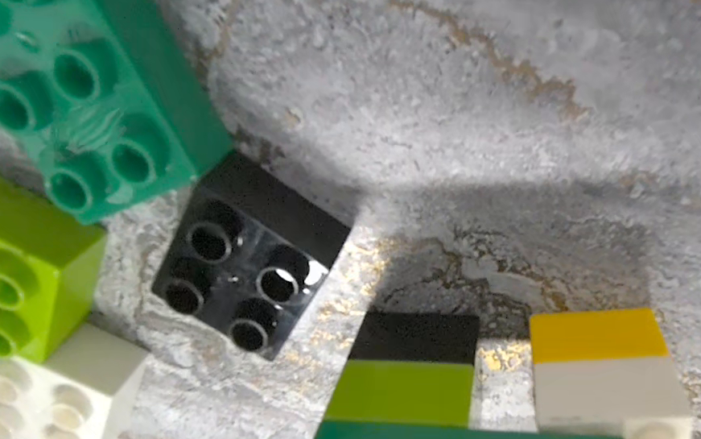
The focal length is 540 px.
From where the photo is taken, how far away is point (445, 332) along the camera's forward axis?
0.443 ft

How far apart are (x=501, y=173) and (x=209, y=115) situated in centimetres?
6.6

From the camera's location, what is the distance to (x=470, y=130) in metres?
0.122

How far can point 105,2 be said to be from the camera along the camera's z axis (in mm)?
116

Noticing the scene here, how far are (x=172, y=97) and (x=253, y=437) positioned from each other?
10.3cm

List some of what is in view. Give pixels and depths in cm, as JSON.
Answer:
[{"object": "loose green brick", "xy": [29, 17], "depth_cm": 11.9}]

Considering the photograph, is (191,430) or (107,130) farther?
(191,430)

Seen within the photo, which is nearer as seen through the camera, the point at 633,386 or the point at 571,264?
the point at 633,386

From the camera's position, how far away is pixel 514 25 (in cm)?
11.2

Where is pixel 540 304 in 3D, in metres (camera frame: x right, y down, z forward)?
(0.050, 0.021, 0.134)

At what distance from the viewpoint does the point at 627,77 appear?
10.9cm

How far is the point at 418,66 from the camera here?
0.121 m

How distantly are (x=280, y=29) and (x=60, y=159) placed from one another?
0.165 feet

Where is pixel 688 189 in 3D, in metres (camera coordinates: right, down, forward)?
(0.078, -0.007, 0.114)

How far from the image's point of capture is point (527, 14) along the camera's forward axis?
0.111m

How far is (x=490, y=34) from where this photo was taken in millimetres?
114
